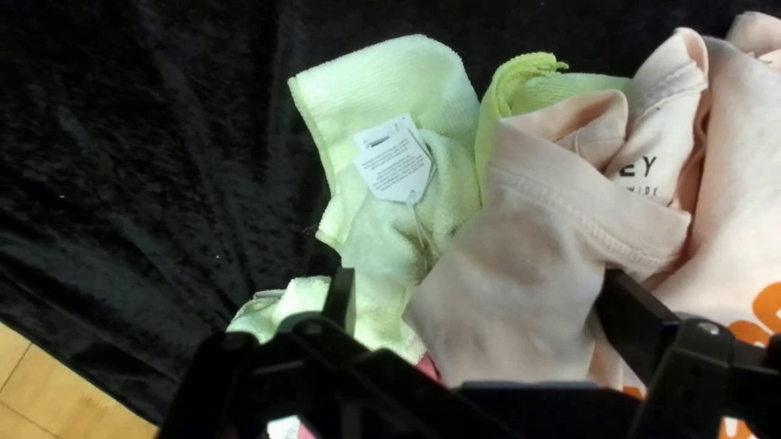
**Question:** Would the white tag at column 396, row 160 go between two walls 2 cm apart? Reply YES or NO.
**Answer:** NO

